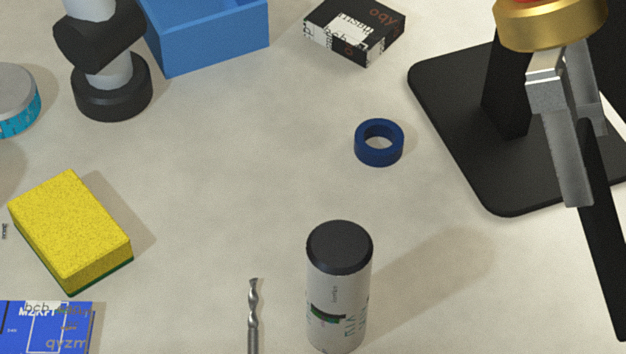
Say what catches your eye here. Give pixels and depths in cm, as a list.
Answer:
- can (337, 285): 77.7 cm
- phone (603, 230): 69.2 cm

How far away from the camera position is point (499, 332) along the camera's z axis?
883mm

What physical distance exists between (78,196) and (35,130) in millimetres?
135

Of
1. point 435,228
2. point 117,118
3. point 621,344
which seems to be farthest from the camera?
point 117,118

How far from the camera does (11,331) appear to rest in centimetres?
86.2

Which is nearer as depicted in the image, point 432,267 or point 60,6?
point 432,267

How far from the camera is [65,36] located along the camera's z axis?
0.963 m

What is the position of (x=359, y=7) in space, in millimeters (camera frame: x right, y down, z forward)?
(52, -189, 1109)

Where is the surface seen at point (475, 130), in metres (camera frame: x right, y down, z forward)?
(0.165, -0.047, 1.018)

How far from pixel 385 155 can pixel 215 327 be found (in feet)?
0.794

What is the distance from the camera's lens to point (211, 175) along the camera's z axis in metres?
0.992

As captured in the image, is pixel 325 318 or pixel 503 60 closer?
pixel 325 318

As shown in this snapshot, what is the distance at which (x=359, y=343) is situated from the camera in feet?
2.840

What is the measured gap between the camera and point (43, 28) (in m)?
1.123

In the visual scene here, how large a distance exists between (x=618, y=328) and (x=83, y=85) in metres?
0.580

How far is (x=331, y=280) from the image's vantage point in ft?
2.534

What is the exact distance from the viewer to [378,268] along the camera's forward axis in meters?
0.925

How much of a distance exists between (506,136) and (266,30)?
0.284 m
